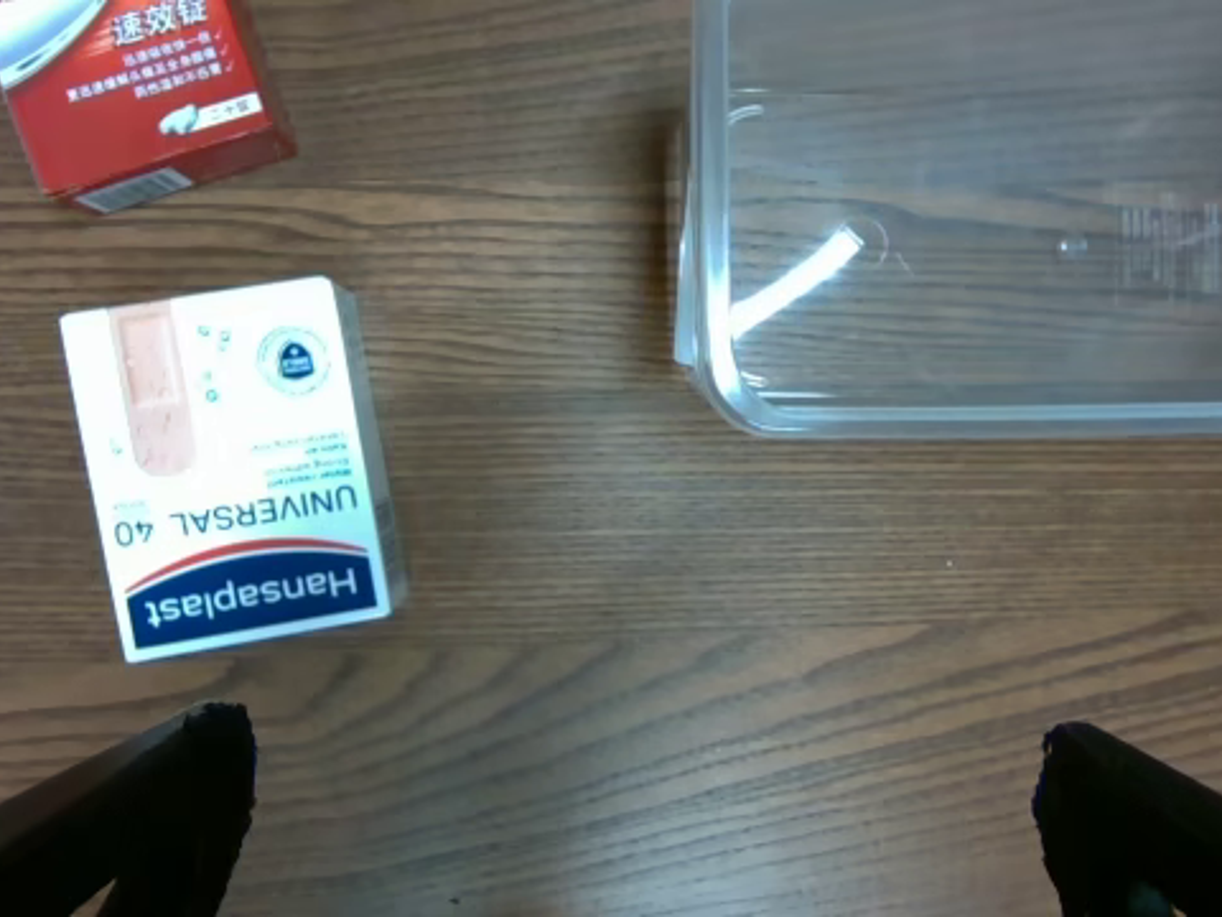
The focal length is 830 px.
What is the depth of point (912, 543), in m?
0.310
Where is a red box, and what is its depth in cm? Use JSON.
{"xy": [148, 115], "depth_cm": 24.9}
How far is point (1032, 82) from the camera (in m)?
0.306
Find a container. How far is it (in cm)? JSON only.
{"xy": [1032, 240], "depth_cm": 30.9}
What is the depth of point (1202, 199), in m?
0.316
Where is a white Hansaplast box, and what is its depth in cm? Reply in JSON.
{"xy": [222, 398], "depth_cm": 24.9}
